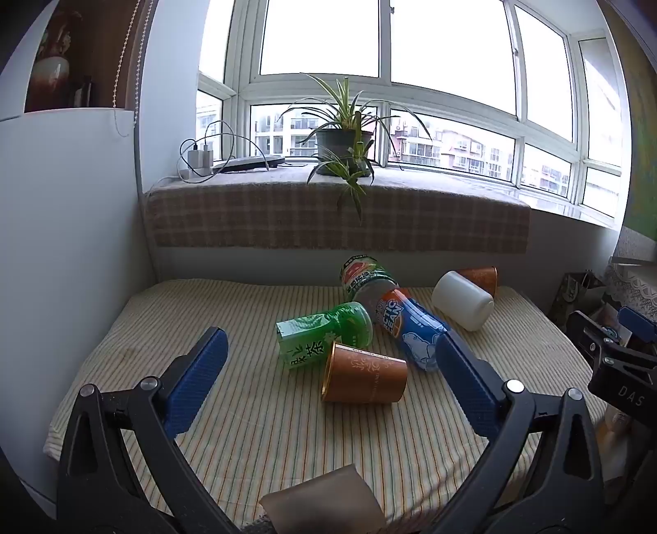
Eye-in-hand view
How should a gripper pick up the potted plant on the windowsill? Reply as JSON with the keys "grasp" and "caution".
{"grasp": "Hold the pot firmly by its sides and keep it upright while lifting.", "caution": "Avoid pinching or pulling the long, trailing leaves."}
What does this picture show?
Several cups and drink containers lie in a pile on a striped cloth below a curved bay window, with black gripper jaws reaching in from the front.
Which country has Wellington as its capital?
New Zealand
what is distance of the striped table located at (x=246, y=431) to the camera
roughly 21.3 centimetres
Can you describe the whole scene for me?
Bright daylight comes through a wide bay window with a potted spiky-leaved plant on its checked, cloth-covered sill and pale buildings outside. Below it, bottles, cans and cups are heaped on a striped cloth. Black gripper jaws with blue pads reach in from the bottom and the right side.
